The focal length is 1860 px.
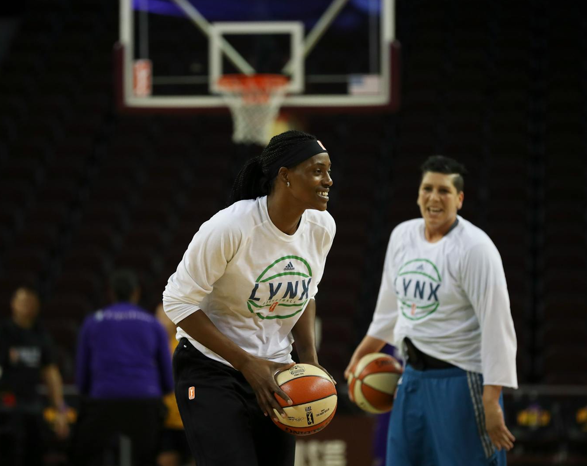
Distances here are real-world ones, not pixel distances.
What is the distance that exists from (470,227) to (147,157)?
61.5 ft

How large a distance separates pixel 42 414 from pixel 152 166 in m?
10.3

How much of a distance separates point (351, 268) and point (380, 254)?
31.1 inches

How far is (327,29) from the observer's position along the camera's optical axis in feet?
57.8

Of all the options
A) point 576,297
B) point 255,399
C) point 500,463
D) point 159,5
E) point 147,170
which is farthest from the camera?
point 147,170

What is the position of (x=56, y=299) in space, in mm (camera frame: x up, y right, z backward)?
(-779, -2773, -21777)

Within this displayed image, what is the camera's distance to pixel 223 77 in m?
16.5

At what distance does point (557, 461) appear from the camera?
17.7 meters

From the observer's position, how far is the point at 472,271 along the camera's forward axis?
27.7 feet

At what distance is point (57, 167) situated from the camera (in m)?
26.7

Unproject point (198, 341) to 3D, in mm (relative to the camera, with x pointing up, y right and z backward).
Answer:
(-406, -357, -6982)

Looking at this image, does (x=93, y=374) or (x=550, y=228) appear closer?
(x=93, y=374)

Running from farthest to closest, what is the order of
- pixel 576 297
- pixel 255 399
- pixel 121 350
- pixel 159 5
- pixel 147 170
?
pixel 147 170, pixel 576 297, pixel 159 5, pixel 121 350, pixel 255 399

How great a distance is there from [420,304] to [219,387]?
1977 mm

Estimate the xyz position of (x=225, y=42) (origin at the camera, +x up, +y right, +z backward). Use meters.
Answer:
(1.73, -0.62, -16.89)

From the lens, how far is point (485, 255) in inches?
332

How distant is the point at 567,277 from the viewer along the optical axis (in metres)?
22.0

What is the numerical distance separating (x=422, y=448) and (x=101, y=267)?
581 inches

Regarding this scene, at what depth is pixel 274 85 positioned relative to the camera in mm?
16250

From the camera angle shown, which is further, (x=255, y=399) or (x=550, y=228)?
(x=550, y=228)

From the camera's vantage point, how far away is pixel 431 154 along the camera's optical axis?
84.9 ft

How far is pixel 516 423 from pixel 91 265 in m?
7.36

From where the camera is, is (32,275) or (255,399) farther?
(32,275)
